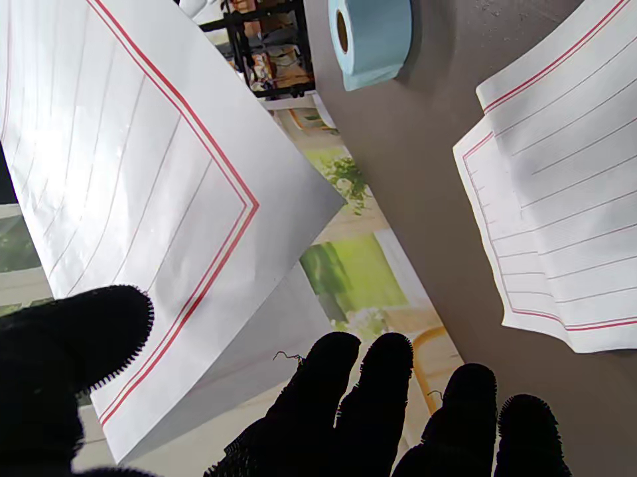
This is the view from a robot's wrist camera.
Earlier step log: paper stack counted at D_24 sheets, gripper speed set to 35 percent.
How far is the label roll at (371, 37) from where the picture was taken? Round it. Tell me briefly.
I'd say 0.37m.
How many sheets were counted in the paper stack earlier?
The paper stack was counted at D_24 sheets.
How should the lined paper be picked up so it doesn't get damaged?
Pinch an edge gently, without creasing it.
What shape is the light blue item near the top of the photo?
It is a short cylinder with a round hole through its middle.
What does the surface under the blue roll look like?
It is a plain, smooth grey-brown surface.
